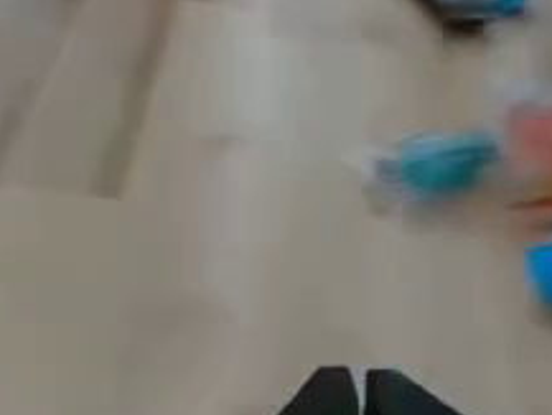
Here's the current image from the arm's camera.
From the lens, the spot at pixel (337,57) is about 14.9 in away.
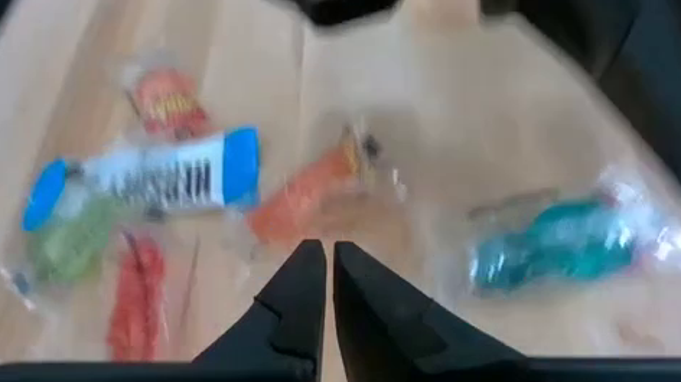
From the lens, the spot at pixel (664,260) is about 5.6 in away.
